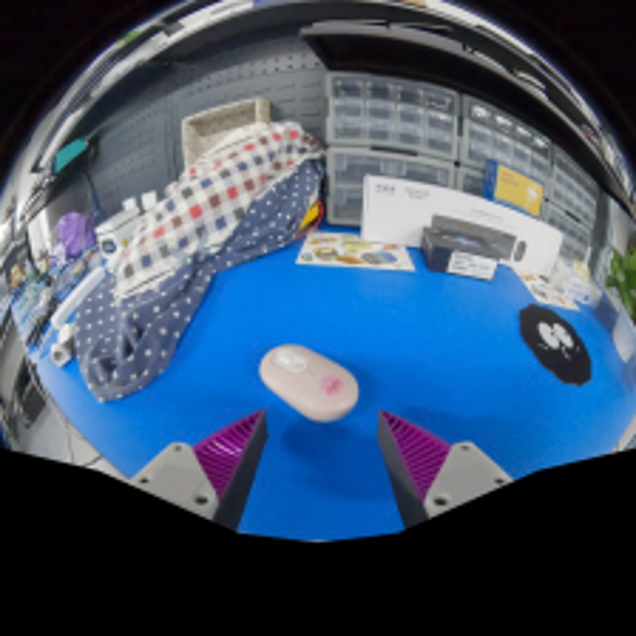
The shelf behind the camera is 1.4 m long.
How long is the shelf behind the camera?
1.4 m
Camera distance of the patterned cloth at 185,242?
About 0.350 m
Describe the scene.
A fisheye view shows a bright blue work surface with a pale pink computer mouse near the front. Behind it are patterned fabric, a few boxes, printed papers and clear plastic drawers against a grey pegboard. A round black item with cartoon eyes lies on the right, and a green plant is at the far right edge.
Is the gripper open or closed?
The gripper is open.
